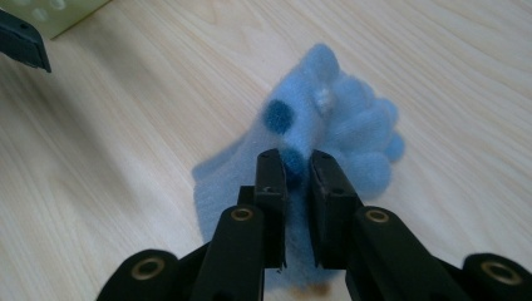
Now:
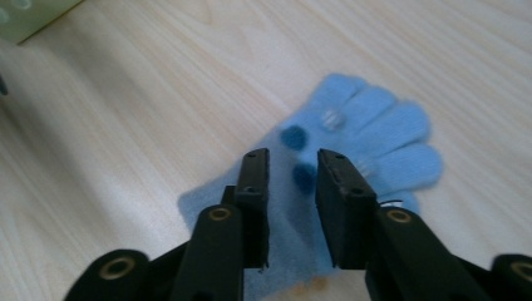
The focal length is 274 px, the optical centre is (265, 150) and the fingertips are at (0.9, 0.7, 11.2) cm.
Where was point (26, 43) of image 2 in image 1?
[59, 38]
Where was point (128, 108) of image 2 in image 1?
[144, 94]
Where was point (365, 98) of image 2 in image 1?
[344, 87]
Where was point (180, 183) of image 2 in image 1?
[187, 156]
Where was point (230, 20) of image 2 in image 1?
[232, 21]
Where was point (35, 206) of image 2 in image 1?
[66, 174]
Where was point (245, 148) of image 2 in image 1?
[243, 128]
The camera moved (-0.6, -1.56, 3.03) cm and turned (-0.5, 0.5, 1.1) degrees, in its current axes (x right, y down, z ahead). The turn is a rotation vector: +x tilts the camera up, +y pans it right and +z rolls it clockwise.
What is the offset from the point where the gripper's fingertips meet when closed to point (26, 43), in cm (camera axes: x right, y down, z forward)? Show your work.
Match in image 1: (59, 38)
Lens distortion: small
Without the rotation = (59, 38) rotated by (0.5, -0.5, -1.1) degrees = (52, 38)
Shift in x = 52 - 26 = 26 px
Pixels from centre = 52 - 265 = -213 px
Depth = (focal length * move right - pixels from centre * move ahead) / shift = (274 * (-0.6) - (-213) * 3.03) / 26 = (-164.4 - (-645.39)) / 26 = 480.99 / 26 = 18.5 cm
Right of the camera ~ -16.3 cm
Down from the camera ~ -7.3 cm
Offset = (right, down, depth) - fingertips = (-16.3, -7.3, 18.5) - (0.9, 0.7, 11.2) = (-17.2, -8.0, 7.3) cm
Is that point where the fingertips would close? no
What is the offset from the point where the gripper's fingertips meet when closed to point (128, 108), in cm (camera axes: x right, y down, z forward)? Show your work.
Match in image 1: (144, 94)
Lens distortion: small
Without the rotation = (144, 94) rotated by (0.5, -0.5, -1.1) degrees = (140, 94)
Shift in y = 94 - 108 = -14 px
Pixels from centre = 94 - 150 = -56 px
Depth = (focal length * move down - pixels from centre * move ahead) / shift = (274 * (-1.56) - (-56) * 3.03) / (-14) = (-427.44 - (-169.68)) / (-14) = -257.76 / (-14) = 18.4 cm
Right of the camera = (x - centre x) * depth / focal length = (128 - 265) * 18.4 / 274 = -9.2 cm
Down from the camera = (y - centre y) * depth / focal length = (108 - 150) * 18.4 / 274 = -2.8 cm
Offset = (right, down, depth) - fingertips = (-9.2, -2.8, 18.4) - (0.9, 0.7, 11.2) = (-10.1, -3.5, 7.2) cm
Is that point where the fingertips would close? no
